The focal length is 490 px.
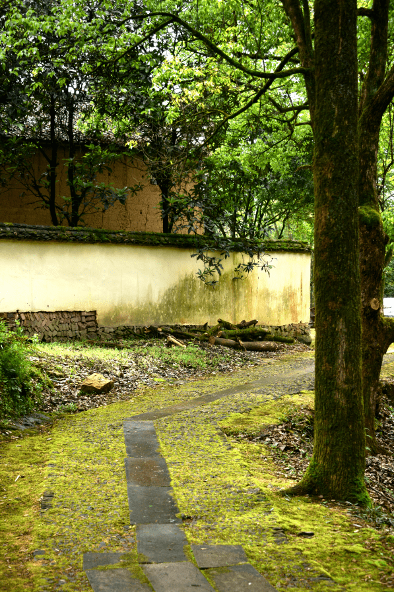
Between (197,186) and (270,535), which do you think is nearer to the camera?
(270,535)

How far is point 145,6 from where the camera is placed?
11.4 m

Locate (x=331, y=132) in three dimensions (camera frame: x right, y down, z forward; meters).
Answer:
(1.03, -1.25, 3.73)

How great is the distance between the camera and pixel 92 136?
1258cm

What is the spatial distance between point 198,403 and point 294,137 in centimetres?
922

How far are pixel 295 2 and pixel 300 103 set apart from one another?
28.0 feet

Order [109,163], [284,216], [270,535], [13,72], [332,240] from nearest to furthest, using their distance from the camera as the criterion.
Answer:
1. [270,535]
2. [332,240]
3. [13,72]
4. [109,163]
5. [284,216]

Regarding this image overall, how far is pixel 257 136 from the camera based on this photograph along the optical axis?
48.3 ft

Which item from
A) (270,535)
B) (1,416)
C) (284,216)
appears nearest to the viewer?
(270,535)

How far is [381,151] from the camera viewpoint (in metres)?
14.9

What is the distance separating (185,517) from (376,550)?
3.97 ft

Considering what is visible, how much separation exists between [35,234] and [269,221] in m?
9.82

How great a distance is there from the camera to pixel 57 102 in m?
12.0

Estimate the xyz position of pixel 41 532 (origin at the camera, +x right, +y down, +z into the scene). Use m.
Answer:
(-0.98, 1.51, 3.09)

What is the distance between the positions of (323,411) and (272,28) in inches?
370

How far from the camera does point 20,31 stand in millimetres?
10281

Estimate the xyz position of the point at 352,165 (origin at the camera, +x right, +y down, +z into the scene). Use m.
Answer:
(1.19, -1.00, 3.73)

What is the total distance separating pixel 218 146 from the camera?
13118mm

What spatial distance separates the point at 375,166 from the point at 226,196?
30.9 feet

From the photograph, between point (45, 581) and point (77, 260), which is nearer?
point (45, 581)

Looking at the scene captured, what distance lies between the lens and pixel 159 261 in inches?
476

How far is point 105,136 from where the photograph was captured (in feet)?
43.1
